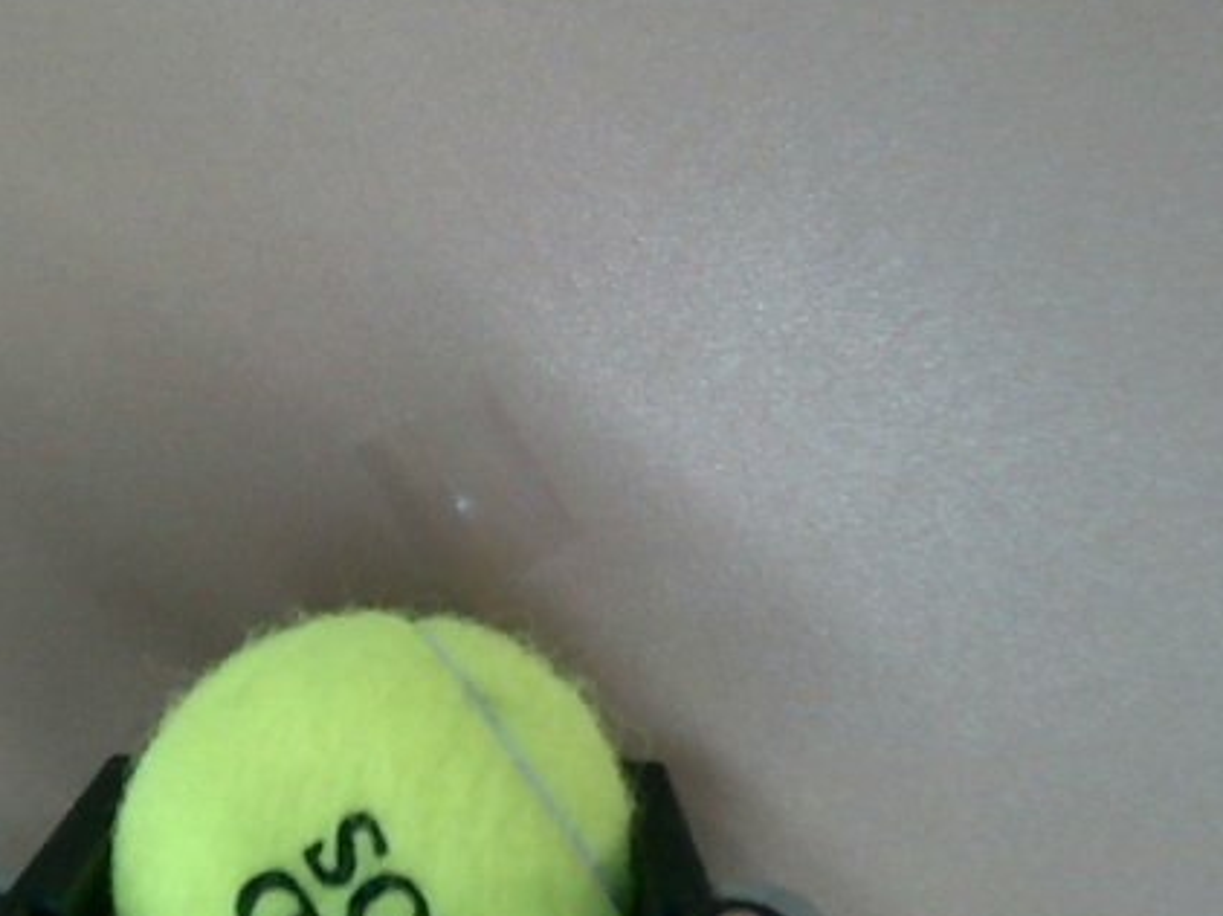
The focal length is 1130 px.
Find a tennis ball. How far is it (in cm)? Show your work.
Position in the image: (375, 821)
Edges: (114, 855), (624, 855)
Apparent span = 624 − 114 = 510 px
Actual span ≈ 5.5 cm
Distance from the camera = focal length × actual span / apparent span = 1130 × 5.5 / 510 = 12.2 cm
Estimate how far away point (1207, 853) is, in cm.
16.5
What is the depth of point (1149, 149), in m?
0.170
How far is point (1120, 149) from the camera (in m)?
0.170
